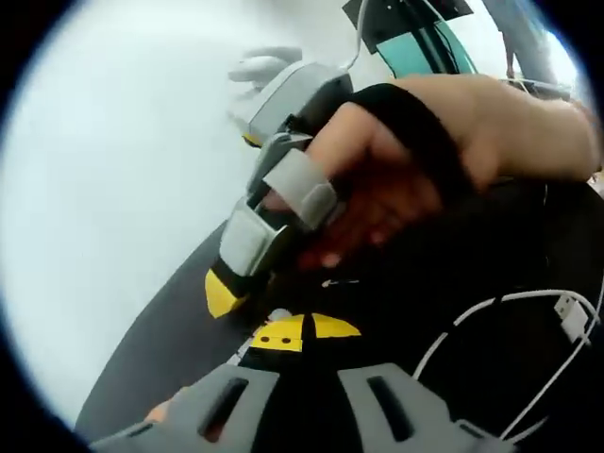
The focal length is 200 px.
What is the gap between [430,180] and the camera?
82 millimetres

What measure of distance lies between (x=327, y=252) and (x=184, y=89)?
0.647m

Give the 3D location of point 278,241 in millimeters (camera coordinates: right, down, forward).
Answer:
(-13, 7, 91)

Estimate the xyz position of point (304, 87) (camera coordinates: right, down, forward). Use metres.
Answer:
(-0.001, -0.066, 0.078)

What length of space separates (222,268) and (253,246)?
3.3cm

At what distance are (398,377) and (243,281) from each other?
0.088 m

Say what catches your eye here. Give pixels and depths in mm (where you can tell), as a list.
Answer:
- black mat (472, 245): 99 mm
- USB plug (573, 316)
- dark stand (416, 28)
- white wire (482, 305)

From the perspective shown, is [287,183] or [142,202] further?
[142,202]

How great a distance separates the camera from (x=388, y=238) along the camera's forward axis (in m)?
0.130

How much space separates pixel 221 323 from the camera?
0.154 m

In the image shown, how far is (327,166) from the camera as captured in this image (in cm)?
8.3

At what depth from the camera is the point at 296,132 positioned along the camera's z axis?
88 mm

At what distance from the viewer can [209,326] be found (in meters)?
0.157

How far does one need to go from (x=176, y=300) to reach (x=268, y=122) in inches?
11.01

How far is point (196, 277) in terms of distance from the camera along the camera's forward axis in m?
0.268

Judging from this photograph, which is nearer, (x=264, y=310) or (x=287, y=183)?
(x=287, y=183)

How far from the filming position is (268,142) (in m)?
0.077
